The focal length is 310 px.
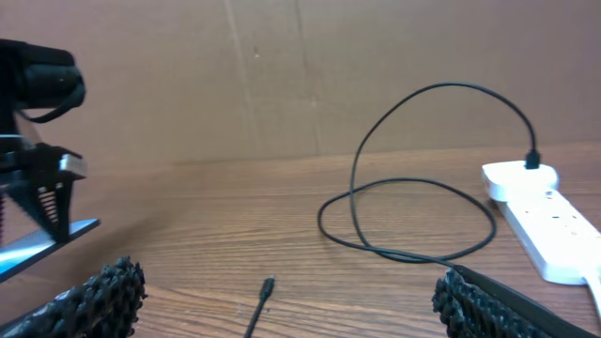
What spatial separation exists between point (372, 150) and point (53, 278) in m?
0.57

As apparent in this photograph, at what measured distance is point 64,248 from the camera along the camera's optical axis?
50.2cm

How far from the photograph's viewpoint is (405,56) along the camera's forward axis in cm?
53.2

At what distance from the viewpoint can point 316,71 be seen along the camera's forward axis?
23.09 inches

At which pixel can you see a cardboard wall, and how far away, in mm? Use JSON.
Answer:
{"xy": [281, 76], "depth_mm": 611}

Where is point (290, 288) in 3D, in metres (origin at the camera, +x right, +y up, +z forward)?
(-0.008, -0.133, 0.335)

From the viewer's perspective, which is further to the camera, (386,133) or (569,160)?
(386,133)

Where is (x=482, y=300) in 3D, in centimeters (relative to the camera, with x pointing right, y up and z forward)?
(4.8, -3.4, 7.8)

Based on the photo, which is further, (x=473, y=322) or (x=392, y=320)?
(x=392, y=320)

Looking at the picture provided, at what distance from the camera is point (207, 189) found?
60.8 centimetres

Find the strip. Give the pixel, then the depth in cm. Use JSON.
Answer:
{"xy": [544, 221], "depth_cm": 32.0}

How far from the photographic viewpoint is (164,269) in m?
0.40

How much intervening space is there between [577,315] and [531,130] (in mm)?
191

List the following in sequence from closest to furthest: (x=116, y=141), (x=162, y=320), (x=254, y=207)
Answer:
(x=162, y=320) < (x=254, y=207) < (x=116, y=141)

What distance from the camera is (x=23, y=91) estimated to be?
0.33 m

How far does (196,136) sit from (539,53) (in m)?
0.68

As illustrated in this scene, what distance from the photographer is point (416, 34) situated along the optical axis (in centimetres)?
51.3

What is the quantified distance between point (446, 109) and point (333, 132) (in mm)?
213

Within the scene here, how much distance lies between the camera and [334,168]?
1.924 ft
